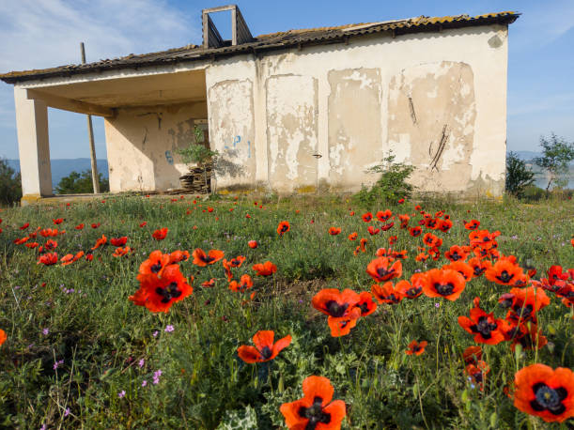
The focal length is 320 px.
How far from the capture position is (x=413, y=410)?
48.4 inches

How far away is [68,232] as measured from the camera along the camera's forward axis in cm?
379

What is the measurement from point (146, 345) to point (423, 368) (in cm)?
141

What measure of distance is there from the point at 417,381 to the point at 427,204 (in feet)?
21.4

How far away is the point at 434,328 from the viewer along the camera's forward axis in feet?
5.36

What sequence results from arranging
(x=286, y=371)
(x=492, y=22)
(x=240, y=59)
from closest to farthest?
(x=286, y=371) < (x=492, y=22) < (x=240, y=59)

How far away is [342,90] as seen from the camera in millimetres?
8041

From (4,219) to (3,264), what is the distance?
134 inches

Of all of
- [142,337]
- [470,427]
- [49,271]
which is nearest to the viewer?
[470,427]

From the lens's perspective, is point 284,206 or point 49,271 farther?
point 284,206

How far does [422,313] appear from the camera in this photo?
1810 millimetres

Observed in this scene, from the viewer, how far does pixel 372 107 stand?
311 inches

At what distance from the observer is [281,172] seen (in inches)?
338

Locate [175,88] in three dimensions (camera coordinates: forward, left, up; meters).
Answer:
(10.99, 3.88, 4.38)

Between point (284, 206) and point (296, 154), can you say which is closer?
point (284, 206)

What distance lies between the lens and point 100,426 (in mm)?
1237

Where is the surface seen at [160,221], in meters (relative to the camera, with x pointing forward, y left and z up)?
(4.98, 2.00, -0.10)

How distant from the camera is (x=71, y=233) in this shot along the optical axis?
3836 millimetres

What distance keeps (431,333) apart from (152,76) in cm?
1031

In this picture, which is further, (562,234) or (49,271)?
(562,234)

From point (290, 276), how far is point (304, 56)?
7229 millimetres

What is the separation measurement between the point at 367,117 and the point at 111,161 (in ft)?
38.5

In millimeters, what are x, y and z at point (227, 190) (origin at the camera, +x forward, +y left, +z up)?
(9029, 1687, 710)
